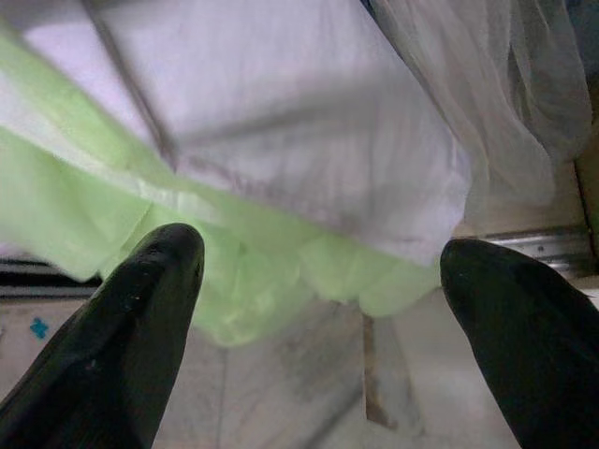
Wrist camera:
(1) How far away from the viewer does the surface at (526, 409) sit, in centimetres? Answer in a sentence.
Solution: The distance from the camera to the surface at (526, 409) is 7.0 centimetres.
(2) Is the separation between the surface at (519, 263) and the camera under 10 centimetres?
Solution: yes
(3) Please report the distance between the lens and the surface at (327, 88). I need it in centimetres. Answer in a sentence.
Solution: Measured from the camera, the surface at (327, 88) is 18.8 centimetres away.
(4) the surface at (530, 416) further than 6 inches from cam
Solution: no
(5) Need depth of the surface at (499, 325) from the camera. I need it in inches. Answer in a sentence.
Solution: The surface at (499, 325) appears at a camera distance of 3.1 inches.
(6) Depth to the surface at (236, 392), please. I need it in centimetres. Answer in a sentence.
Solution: Along the camera's viewing axis, the surface at (236, 392) is 73.1 centimetres out.
